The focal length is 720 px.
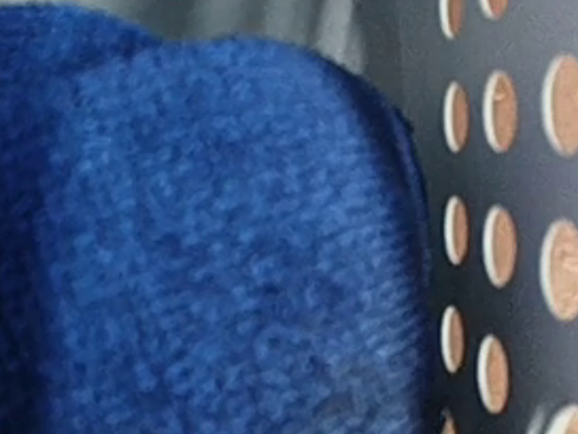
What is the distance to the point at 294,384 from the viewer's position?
0.058m

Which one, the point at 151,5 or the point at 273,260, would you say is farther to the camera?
the point at 151,5

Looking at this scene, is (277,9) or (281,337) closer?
(281,337)

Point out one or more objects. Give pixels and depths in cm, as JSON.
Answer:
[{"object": "blue towel", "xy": [126, 407], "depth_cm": 5.4}]

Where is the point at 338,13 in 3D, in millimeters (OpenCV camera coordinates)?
(9, -33, 115)

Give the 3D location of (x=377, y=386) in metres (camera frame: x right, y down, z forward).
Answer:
(0.008, 0.015, 0.061)

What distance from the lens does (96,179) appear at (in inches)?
2.12

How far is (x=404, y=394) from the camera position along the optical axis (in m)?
0.063

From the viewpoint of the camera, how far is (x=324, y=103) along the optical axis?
0.060 metres

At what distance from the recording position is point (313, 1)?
11.4 cm

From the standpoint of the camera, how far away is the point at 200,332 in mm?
56

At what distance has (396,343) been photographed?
0.062 metres

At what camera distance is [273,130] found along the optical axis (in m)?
0.058

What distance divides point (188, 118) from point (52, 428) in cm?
2.7

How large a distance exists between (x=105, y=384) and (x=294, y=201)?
2.1cm
